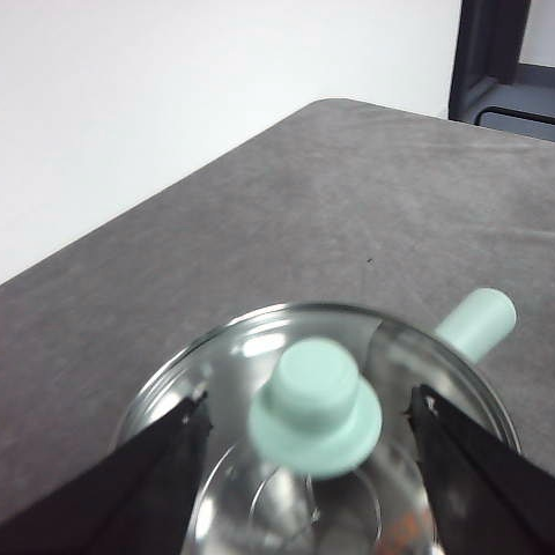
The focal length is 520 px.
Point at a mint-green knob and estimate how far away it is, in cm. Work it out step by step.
Position in the image: (316, 415)
Opposite edges: (284, 466), (354, 361)
Apparent span = sqrt((354 - 284)^2 + (466 - 361)^2) = 126 px
Physical span: about 4.4 cm
Distance from the camera = focal length * physical span / apparent span = 520 * 4.4 / 126 = 18.2 cm
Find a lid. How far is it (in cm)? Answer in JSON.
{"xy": [257, 505], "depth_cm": 24.4}
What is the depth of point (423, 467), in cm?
11.2
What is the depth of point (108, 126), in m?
0.563
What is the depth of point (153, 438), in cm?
9.6
